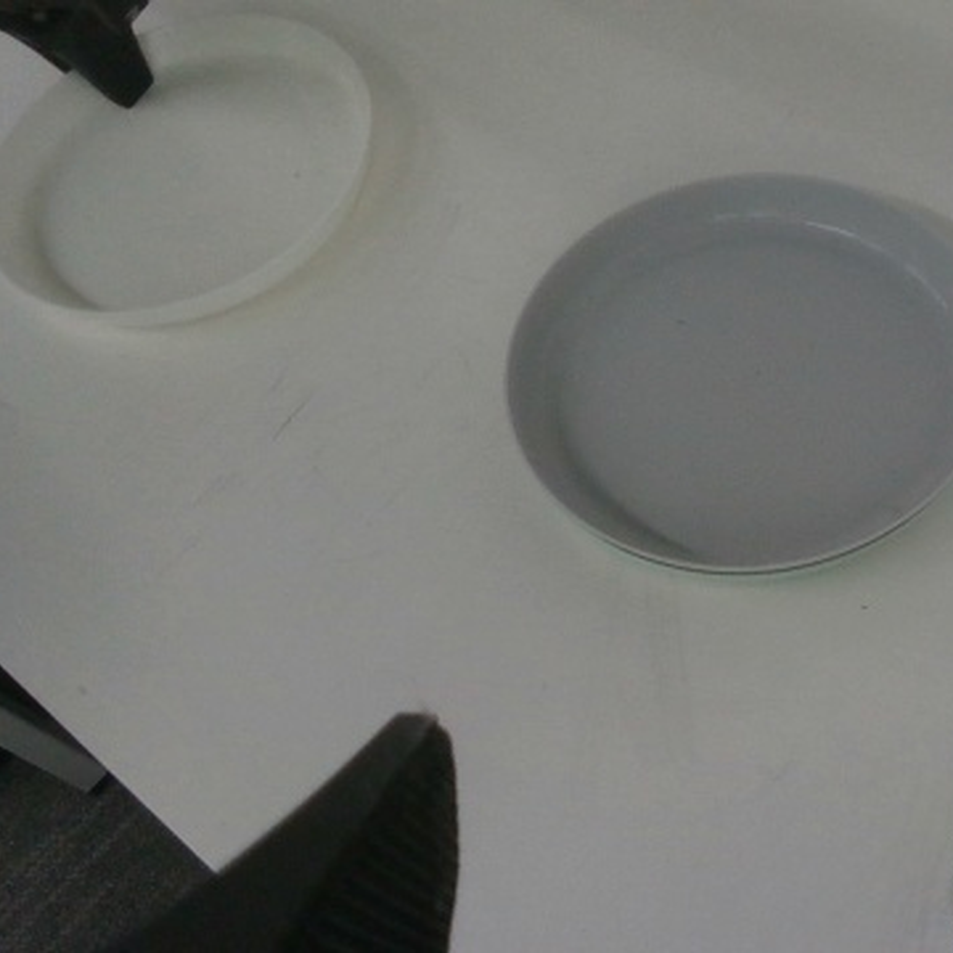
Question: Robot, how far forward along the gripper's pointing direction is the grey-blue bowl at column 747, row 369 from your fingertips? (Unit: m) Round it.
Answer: 0.35

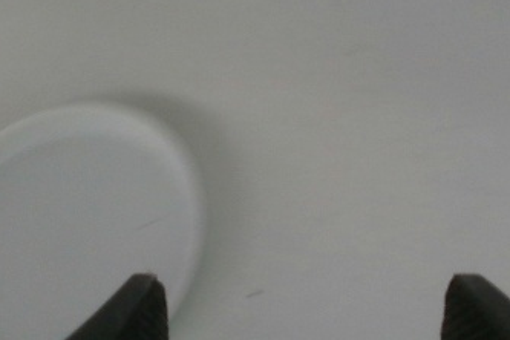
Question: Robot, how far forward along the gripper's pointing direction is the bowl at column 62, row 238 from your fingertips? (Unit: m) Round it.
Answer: 0.31

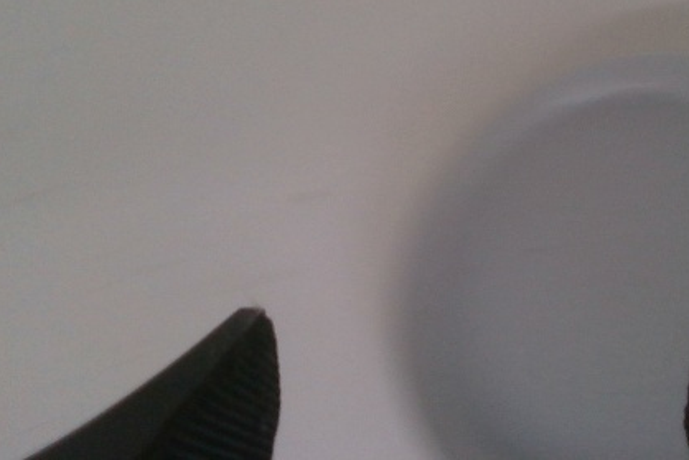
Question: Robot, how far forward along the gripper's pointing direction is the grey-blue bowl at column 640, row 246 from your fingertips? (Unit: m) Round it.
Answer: 0.17

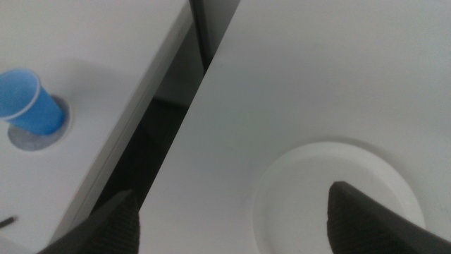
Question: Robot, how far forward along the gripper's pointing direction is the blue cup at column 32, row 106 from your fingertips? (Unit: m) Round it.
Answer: 0.27

